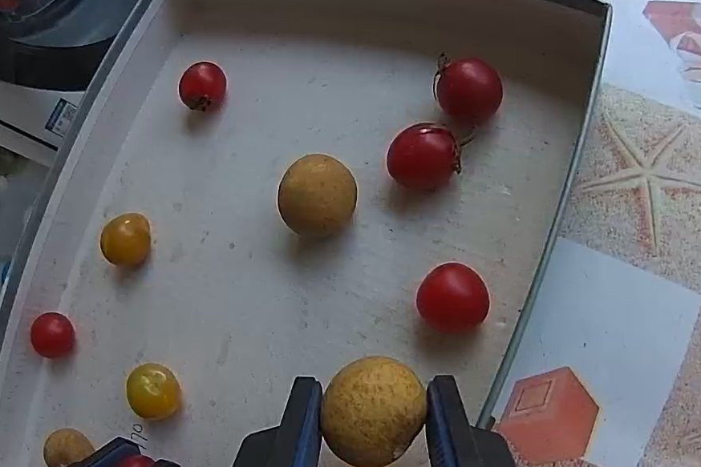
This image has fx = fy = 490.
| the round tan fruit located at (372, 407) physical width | 0.02 meters |
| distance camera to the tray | 0.19 meters |
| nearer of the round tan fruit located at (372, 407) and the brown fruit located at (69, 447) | the round tan fruit |
